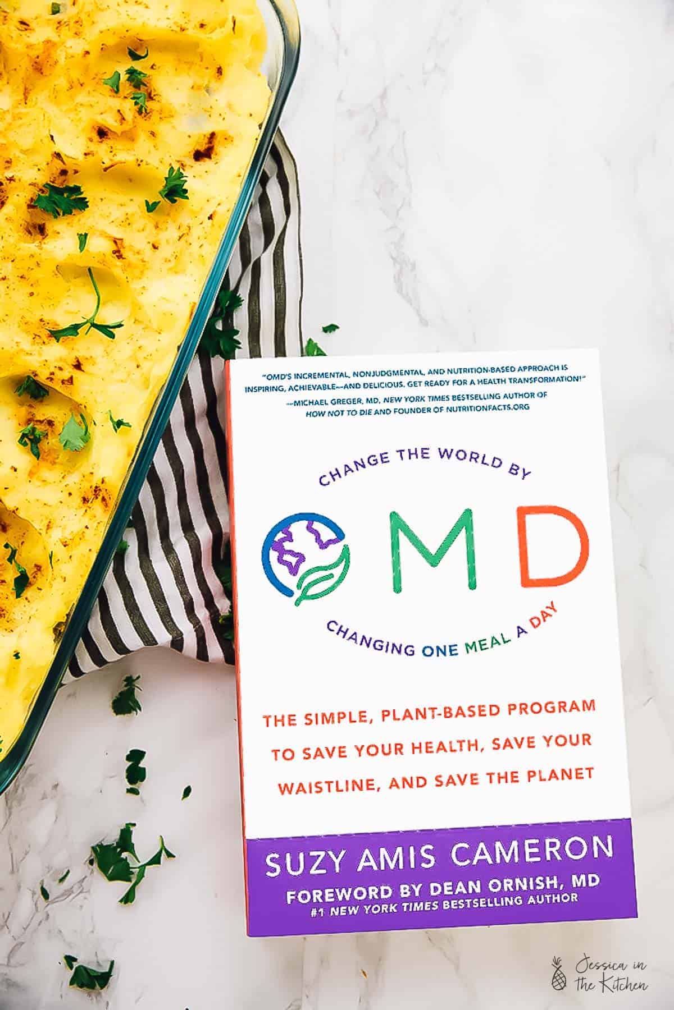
The span of the book along its longest direction is 21 centimetres.
To fit around the book, the fingers should spread 14 centimetres.
